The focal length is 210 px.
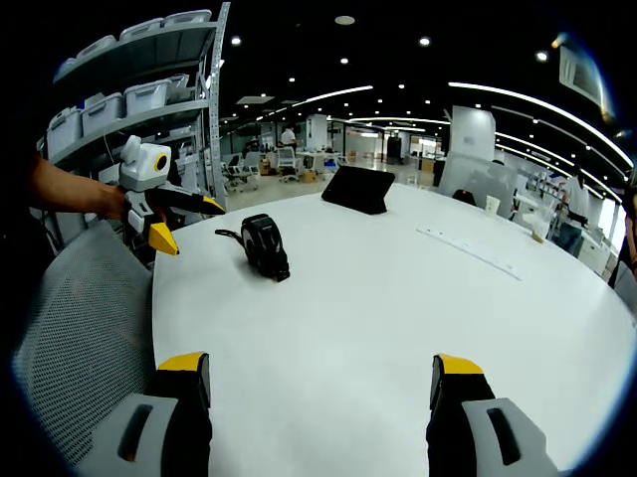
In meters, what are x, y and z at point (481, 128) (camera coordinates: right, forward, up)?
(3.832, 3.277, 2.973)

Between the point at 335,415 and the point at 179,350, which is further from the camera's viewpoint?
the point at 179,350

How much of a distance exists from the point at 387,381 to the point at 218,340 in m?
0.188

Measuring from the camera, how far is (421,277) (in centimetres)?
31.6

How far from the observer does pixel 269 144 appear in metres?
4.816

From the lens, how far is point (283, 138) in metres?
4.553

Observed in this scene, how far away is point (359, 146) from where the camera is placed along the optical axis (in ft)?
15.864

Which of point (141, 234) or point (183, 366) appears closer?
point (183, 366)

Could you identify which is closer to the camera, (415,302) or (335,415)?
(335,415)

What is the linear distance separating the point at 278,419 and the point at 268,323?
0.393ft

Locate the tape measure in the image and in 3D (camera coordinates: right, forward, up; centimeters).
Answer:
[266,245], at (-8.0, 30.1, 1.0)

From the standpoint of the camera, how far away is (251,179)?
174.31 inches

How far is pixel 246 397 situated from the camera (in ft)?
0.498

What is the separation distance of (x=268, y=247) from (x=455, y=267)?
33.6cm

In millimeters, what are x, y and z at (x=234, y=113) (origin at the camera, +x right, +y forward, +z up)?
(-2347, 4457, 3773)

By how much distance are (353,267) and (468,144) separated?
18.222 feet

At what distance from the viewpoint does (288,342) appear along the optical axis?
21.4 cm

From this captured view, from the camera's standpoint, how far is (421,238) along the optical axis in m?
0.448
